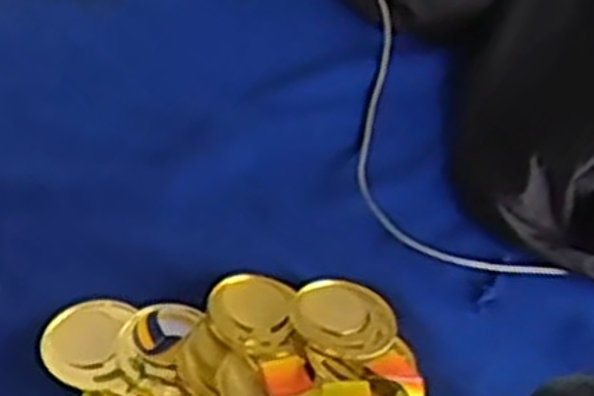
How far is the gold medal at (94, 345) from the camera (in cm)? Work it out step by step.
Edges: (42, 363), (137, 310)
Actual size ~ 6.3 cm
Apparent size = sqrt((137 - 42)**2 + (363 - 310)**2) = 109 px
Focal length ~ 1030 px
Depth = focal length * actual size / apparent size = 1030 * 6.3 / 109 = 59.5 cm
